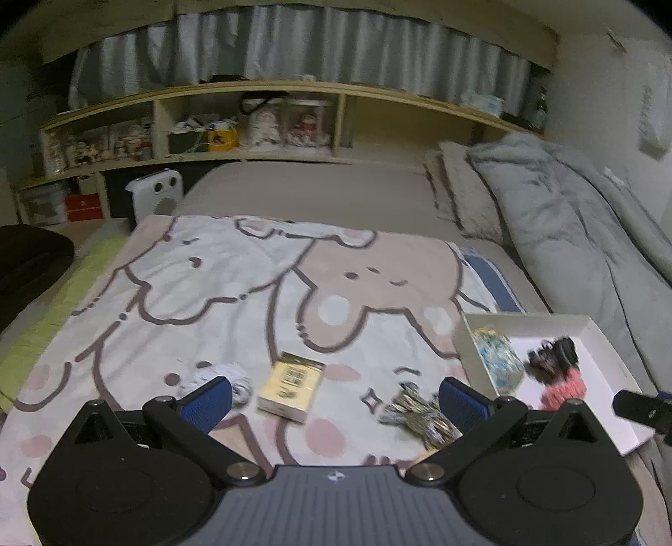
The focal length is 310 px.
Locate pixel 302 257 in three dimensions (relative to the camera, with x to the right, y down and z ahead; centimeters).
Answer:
(-6.1, -9.0, 56.1)

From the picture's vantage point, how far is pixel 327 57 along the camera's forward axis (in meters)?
1.018

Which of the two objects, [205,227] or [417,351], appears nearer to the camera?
[417,351]

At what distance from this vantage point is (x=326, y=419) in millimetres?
326

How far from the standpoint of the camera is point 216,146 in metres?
1.034

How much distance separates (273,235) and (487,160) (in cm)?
64.0

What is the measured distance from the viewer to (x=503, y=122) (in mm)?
942

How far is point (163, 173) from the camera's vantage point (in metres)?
0.943

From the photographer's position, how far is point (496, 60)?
962mm

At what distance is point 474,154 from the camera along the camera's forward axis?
2.553 ft

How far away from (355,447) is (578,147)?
147.0cm

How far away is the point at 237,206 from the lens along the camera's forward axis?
725mm

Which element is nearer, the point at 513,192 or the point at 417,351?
the point at 417,351

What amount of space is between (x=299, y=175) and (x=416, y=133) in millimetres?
643

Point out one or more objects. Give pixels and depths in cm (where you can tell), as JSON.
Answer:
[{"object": "yellow card box", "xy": [290, 380], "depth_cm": 33.0}, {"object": "white-grey knit ball", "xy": [235, 376]}, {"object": "cartoon blanket", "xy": [235, 293], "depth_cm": 46.5}, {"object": "white fan heater", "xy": [155, 196], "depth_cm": 92.7}, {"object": "pillow", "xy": [466, 196], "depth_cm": 80.2}, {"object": "wooden shelf", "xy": [255, 155], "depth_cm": 103.6}]

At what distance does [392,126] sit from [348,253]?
927 millimetres

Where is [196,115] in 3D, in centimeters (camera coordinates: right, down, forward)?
(-60.9, -83.5, 107.7)

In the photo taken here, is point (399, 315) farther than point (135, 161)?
No
